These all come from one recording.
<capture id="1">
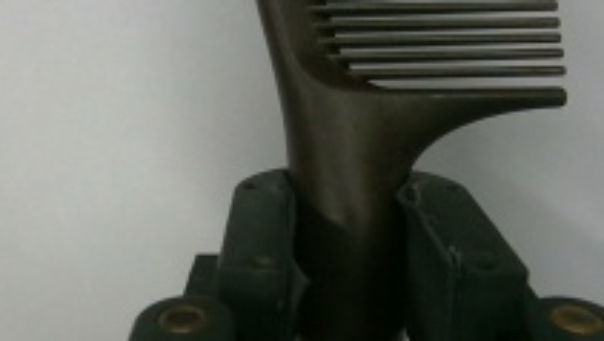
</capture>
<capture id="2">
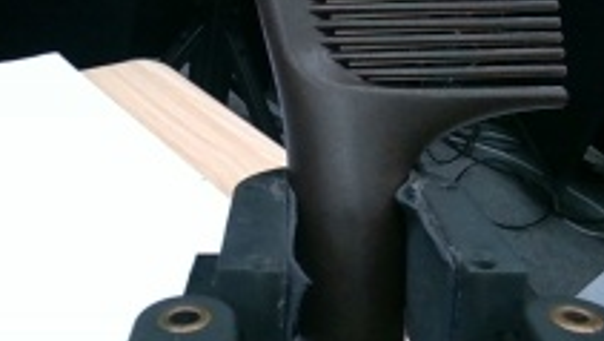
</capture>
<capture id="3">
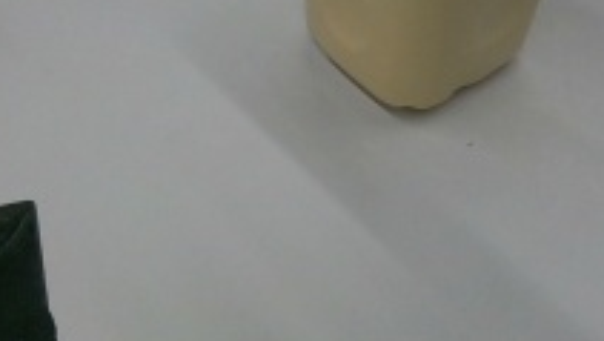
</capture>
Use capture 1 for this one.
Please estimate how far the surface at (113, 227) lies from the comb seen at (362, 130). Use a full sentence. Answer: The surface at (113, 227) and the comb seen at (362, 130) sit about 8.7 centimetres from each other.
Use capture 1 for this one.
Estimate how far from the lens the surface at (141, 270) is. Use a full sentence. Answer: From the lens, the surface at (141, 270) is about 14.8 centimetres away.
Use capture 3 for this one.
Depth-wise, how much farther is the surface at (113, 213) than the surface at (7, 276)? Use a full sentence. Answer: Subtracting the depth of the surface at (7, 276) from that of the surface at (113, 213) gives 17.3 centimetres.
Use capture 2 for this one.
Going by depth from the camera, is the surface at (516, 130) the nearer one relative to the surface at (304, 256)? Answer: no
